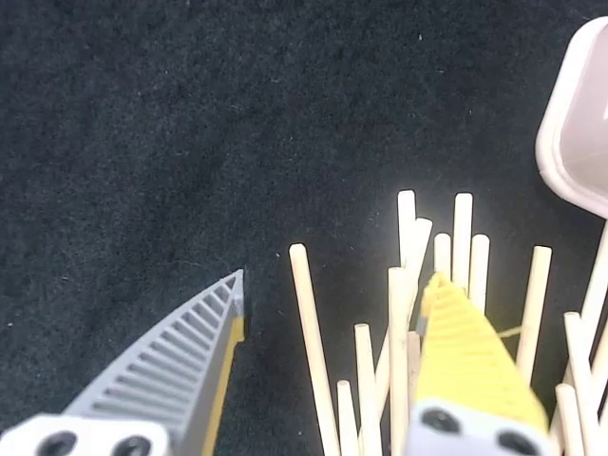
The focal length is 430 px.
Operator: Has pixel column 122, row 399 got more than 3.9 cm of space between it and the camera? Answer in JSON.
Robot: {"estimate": true}
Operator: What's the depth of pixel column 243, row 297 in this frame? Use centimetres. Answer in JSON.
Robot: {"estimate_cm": 12.2}
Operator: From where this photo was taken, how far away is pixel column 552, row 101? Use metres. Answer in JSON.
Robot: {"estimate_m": 0.157}
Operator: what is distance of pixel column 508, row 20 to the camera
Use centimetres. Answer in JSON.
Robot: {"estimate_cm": 15.9}
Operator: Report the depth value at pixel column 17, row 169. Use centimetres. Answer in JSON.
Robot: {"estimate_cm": 14.6}
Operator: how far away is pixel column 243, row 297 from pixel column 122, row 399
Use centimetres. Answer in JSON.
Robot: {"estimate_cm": 4.4}
